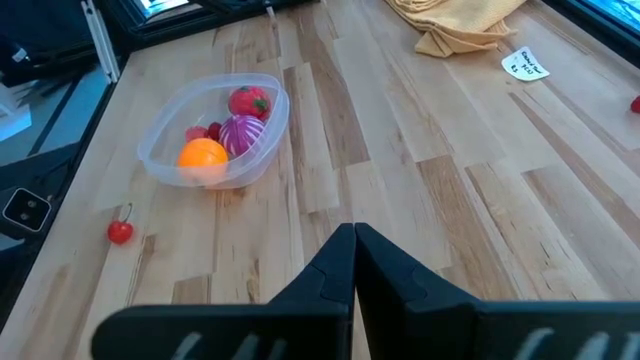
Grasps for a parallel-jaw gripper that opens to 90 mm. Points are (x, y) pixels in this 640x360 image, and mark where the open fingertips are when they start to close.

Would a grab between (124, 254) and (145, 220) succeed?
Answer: No

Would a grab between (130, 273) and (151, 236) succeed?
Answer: No

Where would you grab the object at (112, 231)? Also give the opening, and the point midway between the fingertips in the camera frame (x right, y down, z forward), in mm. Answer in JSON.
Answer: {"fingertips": [[119, 216], [125, 253]], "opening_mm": 58, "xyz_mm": [-230, 59, 363]}

